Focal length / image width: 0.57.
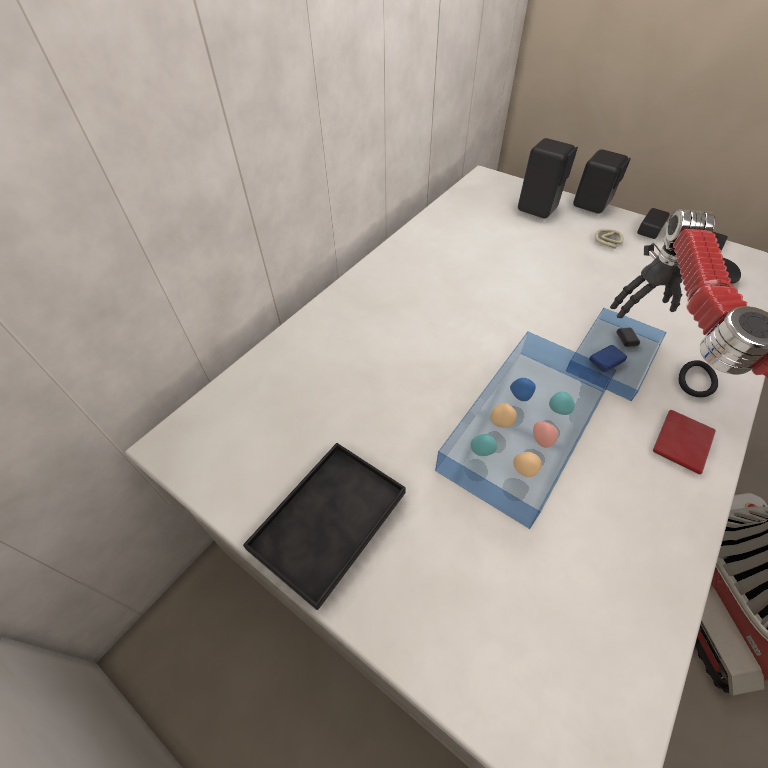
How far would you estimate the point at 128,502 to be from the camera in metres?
1.30

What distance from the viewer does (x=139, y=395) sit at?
45.45 inches

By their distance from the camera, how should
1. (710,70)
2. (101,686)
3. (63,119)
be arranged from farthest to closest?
(710,70) > (101,686) > (63,119)

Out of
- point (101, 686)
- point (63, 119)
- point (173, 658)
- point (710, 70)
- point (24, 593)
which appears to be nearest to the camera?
point (63, 119)

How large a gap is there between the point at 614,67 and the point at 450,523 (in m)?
1.96

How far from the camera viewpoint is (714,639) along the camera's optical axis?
55.76 inches

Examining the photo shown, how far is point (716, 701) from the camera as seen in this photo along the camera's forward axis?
4.668ft

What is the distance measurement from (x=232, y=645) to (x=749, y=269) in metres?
2.17

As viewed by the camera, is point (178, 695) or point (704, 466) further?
point (178, 695)

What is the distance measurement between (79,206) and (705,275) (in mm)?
1217

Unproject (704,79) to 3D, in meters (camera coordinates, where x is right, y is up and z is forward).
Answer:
(1.198, 1.138, 1.680)

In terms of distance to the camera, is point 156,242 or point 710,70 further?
point 710,70

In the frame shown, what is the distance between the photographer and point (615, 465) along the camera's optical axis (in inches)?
41.70

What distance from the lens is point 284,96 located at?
110.0 centimetres

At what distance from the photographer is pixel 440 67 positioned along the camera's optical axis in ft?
5.13

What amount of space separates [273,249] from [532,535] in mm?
1019

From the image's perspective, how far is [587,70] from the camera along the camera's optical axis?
73.83 inches

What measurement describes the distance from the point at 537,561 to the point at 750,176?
185.4cm

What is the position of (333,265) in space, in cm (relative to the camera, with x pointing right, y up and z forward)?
(-17.8, 41.7, 158.3)

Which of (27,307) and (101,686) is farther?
(101,686)

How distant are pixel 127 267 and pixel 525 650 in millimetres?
1112

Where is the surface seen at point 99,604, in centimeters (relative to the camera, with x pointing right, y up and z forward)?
(-88.2, -68.4, 139.3)

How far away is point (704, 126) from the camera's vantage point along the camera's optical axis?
1.77 m
